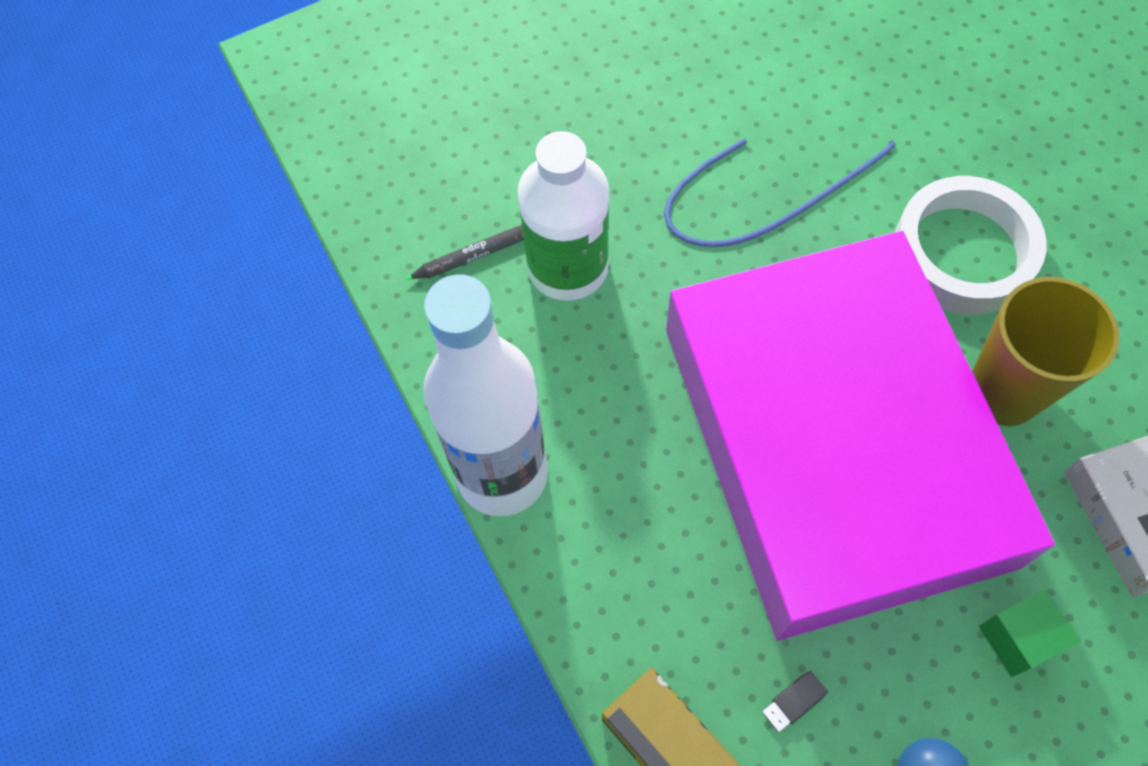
**Wider than 7.8 centimeters? I mean the cube seen at (1029, 633). Yes or no?**
No

**How much jaw opening does the bottle seen at (565, 219) require? A rough figure will do.**
About 6 centimeters

**Find the true width of the box seen at (849, 435). A rough figure will do.**
About 17 centimeters

**How far off is the cube seen at (1029, 633) from whoever took this picture? A rough figure will do.**
About 61 centimeters

